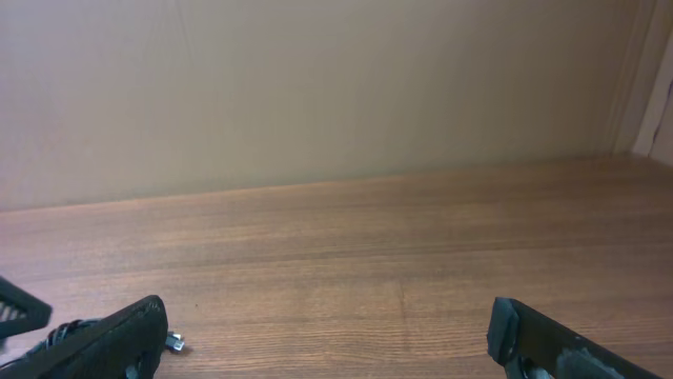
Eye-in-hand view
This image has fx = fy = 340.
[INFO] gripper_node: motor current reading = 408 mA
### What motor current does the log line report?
The log line reports a motor current of 408 mA.

### What is the true 3D distance from the beige wall located at (337,84) to pixel (224,44) (millimetres)?
190 millimetres.

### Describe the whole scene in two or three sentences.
A brown wooden surface stretches across the view and meets a plain beige wall at the back. Two dark gripper fingers reach in from the bottom left and bottom right. Near the left finger there is a dark cable-like item with a small metallic end, and another dark object is partly visible at the left edge.

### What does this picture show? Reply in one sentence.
It shows a mostly bare brown wooden surface in front of a plain beige wall, with dark gripper fingers at the bottom and a dark cable-like item at the lower left.

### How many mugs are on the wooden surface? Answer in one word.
Zero

